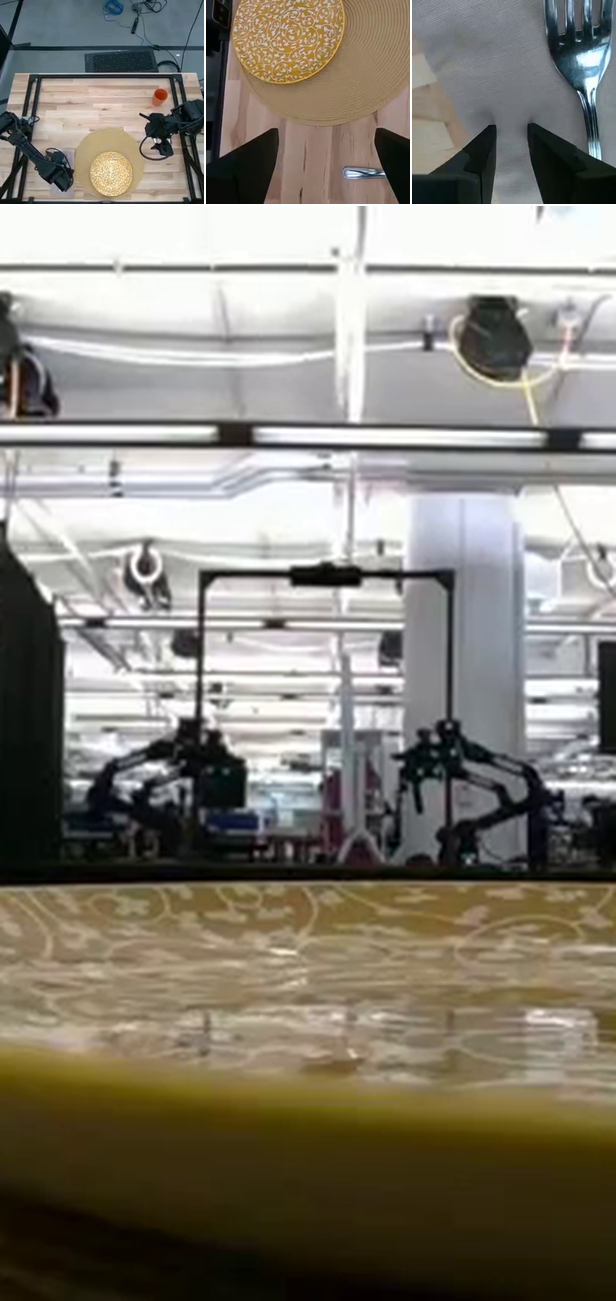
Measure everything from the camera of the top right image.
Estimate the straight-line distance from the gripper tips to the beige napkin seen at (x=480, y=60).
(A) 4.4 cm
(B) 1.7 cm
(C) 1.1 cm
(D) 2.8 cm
A
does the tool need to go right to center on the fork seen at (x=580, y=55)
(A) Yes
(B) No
A
